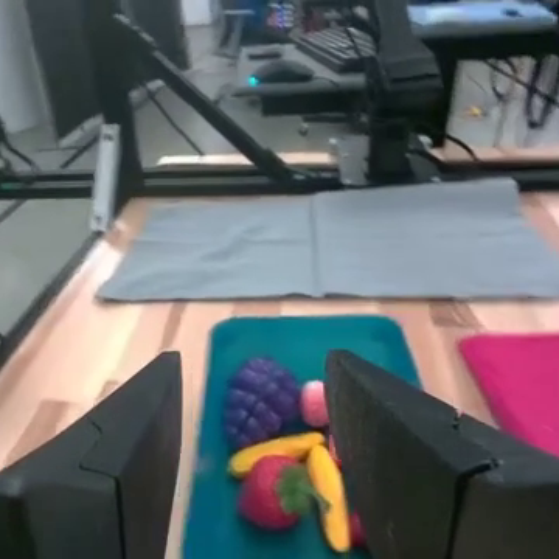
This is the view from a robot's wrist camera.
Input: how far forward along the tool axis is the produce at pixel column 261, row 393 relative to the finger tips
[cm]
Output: 18.2 centimetres
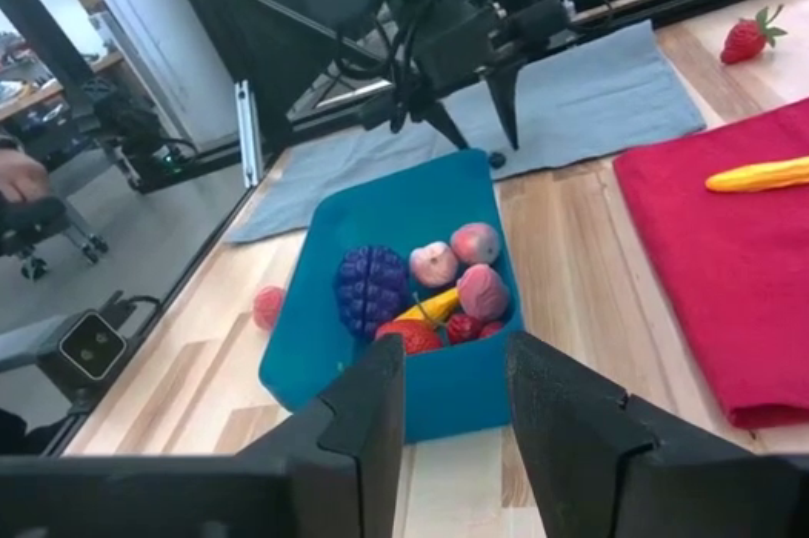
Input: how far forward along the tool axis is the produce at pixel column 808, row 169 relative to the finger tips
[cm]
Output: 19.0 centimetres
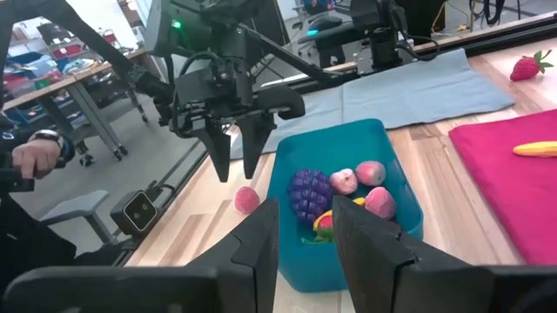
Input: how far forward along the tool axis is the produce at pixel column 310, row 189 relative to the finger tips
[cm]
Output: 17.8 centimetres
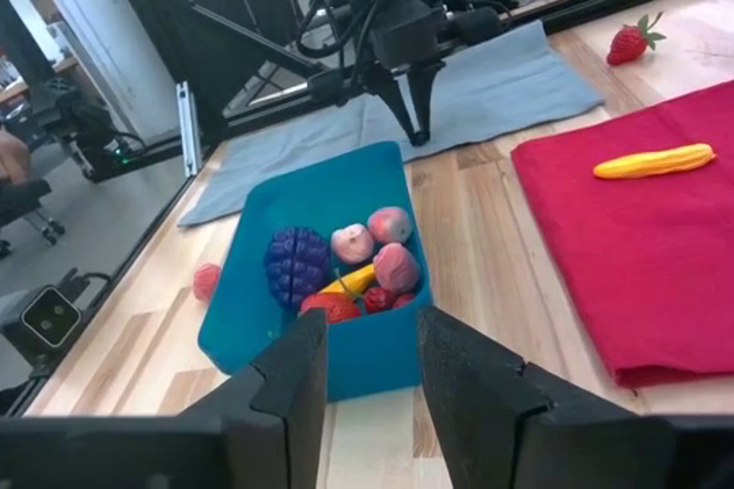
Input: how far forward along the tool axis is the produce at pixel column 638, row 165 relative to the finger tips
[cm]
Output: 20.1 centimetres
